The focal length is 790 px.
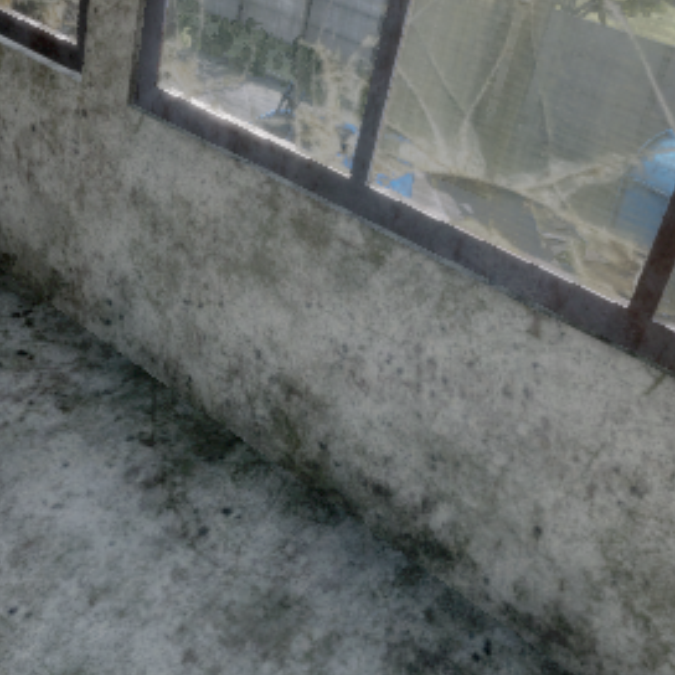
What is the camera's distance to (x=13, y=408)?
2332 mm

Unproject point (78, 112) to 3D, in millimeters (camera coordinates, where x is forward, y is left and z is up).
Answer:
(2359, 781, 690)

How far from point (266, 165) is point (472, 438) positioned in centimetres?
85

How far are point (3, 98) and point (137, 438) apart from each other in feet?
3.93

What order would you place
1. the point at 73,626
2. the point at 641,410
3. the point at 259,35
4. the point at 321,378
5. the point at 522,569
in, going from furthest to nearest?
the point at 259,35
the point at 321,378
the point at 522,569
the point at 73,626
the point at 641,410

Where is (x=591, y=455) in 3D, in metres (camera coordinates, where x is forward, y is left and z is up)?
(1.75, -0.55, -0.24)

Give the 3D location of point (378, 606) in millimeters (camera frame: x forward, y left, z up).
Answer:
(2034, -104, -608)

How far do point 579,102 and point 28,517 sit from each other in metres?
21.4

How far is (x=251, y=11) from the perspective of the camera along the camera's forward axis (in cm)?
2626

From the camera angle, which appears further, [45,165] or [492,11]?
[492,11]

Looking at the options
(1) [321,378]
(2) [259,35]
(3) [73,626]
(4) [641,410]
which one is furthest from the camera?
(2) [259,35]

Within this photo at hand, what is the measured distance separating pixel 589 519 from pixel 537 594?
263 mm

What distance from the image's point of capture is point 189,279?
2.31 meters

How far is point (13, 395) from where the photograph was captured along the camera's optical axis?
237 cm

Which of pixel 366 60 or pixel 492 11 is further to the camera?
pixel 366 60

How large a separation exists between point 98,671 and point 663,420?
1.24 meters

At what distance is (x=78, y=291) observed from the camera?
2.65 m

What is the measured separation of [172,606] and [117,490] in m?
0.37

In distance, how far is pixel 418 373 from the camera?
1.94m

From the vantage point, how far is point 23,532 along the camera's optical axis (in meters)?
2.01

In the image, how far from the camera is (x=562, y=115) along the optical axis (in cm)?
2128

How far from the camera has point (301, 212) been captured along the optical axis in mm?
1982

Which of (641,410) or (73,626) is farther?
(73,626)
